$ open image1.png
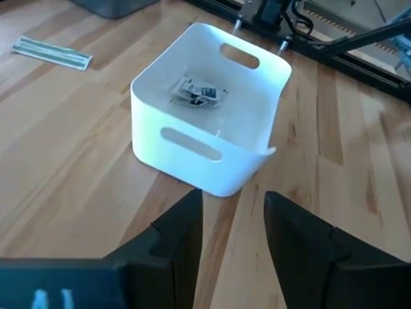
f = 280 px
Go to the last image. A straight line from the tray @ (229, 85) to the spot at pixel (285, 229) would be 34.1 cm long.
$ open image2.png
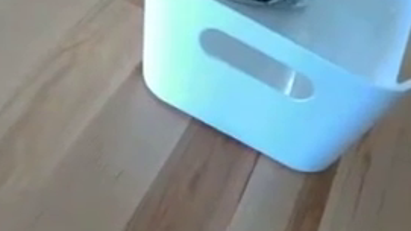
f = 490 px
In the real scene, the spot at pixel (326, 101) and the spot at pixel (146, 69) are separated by 10.3 cm, point to point.
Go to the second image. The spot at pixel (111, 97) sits 27.8 cm from the camera.
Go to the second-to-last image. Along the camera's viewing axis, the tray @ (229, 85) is 40.2 cm out.
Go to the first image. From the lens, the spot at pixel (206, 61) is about 38.7 cm away.
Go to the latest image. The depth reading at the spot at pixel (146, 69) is 27.7 cm.
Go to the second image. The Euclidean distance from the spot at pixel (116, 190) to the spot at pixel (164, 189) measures 2.4 cm.
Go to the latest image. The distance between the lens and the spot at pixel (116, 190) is 24.1 cm.
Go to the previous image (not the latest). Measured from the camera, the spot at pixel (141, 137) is 26.1 cm away.
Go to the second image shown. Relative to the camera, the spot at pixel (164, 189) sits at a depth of 24.8 cm.
